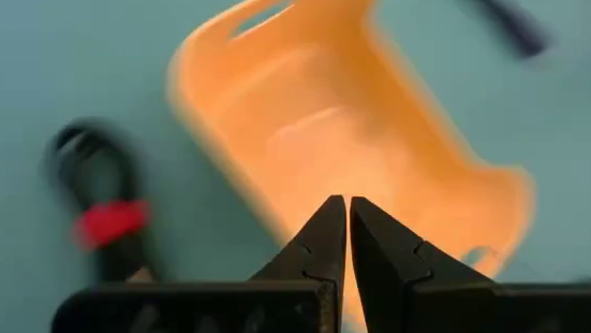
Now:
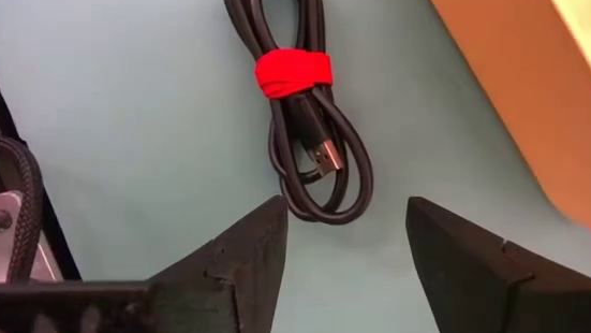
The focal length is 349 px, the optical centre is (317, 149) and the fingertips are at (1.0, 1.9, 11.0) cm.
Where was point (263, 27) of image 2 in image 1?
[86, 187]
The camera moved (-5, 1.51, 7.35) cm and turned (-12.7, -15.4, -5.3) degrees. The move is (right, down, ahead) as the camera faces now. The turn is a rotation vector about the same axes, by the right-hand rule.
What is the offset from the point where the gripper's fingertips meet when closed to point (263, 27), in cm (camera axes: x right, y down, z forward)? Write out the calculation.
Match in image 1: (86, 187)
Lens distortion: small
Without the rotation = (86, 187) rotated by (12.7, 15.4, 5.3) degrees = (203, 94)
Parallax in y = 94 - 27 = 67 px
Pixels from centre = 94 - 149 = -55 px
Depth = (focal length * move down - pixels from centre * move ahead) / parallax = (349 * 1.51 - (-55) * 7.35) / 67 = (526.99 - (-404.25)) / 67 = 931.24 / 67 = 13.9 cm
Right of the camera = (x - centre x) * depth / focal length = (263 - 317) * 13.9 / 349 = -2.2 cm
Down from the camera = (y - centre y) * depth / focal length = (27 - 149) * 13.9 / 349 = -4.9 cm
Offset = (right, down, depth) - fingertips = (-2.2, -4.9, 13.9) - (1.0, 1.9, 11.0) = (-3.2, -6.8, 2.9) cm
Between the fingers? no
